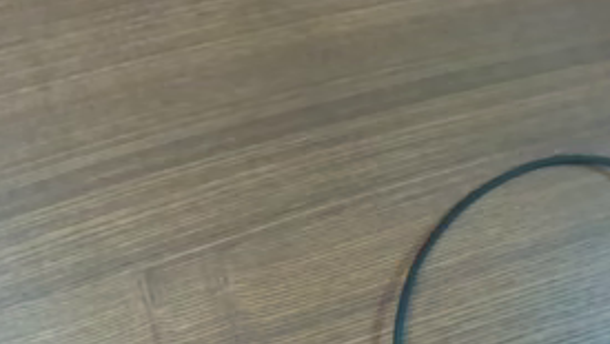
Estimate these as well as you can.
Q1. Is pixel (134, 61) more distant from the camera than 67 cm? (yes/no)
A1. no

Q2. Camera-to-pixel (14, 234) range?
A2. around 34.0 cm

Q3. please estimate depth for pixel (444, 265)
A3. around 36.6 cm

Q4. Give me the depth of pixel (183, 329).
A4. around 33.3 cm

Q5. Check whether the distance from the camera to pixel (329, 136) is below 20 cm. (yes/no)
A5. no

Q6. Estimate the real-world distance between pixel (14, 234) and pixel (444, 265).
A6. around 21.2 cm

